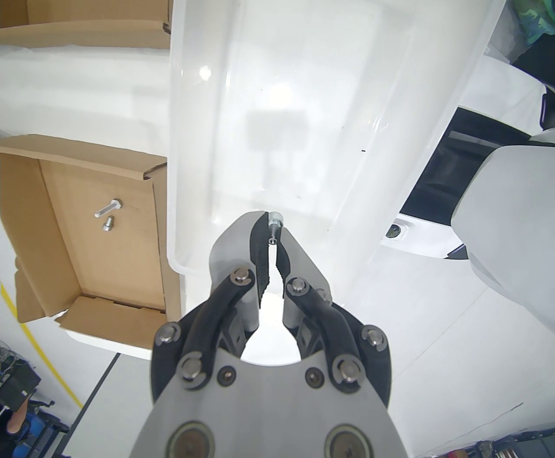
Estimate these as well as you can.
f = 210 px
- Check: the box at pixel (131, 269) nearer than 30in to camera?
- Yes.
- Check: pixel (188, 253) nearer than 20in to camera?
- Yes.
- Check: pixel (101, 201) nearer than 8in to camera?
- No.
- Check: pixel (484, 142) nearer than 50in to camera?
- Yes.
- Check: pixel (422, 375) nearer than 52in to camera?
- No.
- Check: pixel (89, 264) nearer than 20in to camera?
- Yes.
